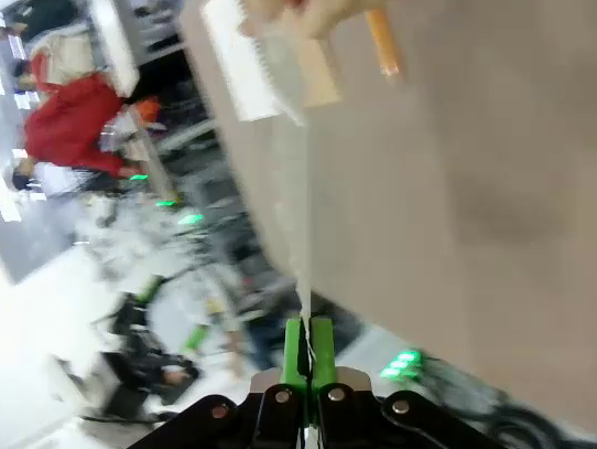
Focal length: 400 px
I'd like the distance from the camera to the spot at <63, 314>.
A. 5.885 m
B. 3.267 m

B.

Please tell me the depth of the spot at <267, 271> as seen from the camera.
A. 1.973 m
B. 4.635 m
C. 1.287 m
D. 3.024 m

D.

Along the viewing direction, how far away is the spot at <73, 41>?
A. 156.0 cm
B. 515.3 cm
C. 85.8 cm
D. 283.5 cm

D.

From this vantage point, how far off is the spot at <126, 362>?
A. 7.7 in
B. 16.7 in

B.

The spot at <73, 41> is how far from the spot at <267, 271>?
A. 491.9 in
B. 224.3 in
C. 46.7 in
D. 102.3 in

D.

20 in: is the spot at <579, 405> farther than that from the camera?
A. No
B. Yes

A.

